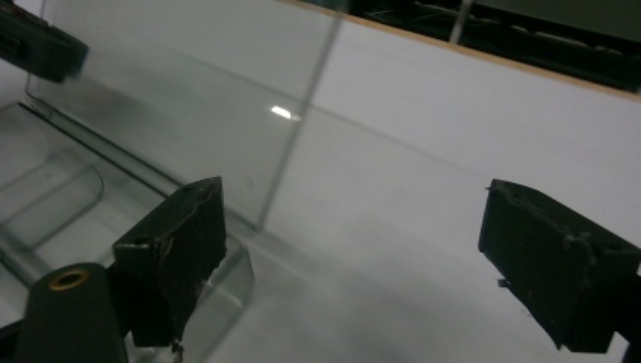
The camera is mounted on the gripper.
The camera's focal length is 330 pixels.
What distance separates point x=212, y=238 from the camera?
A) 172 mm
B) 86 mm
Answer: B)
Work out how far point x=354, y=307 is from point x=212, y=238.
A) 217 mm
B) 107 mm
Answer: B)
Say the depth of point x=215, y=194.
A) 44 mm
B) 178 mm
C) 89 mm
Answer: C)
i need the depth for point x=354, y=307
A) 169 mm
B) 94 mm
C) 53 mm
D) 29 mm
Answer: A)
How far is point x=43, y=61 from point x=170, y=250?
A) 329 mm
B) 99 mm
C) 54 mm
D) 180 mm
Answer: D)
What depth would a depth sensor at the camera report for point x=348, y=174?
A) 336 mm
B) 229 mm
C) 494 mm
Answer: B)
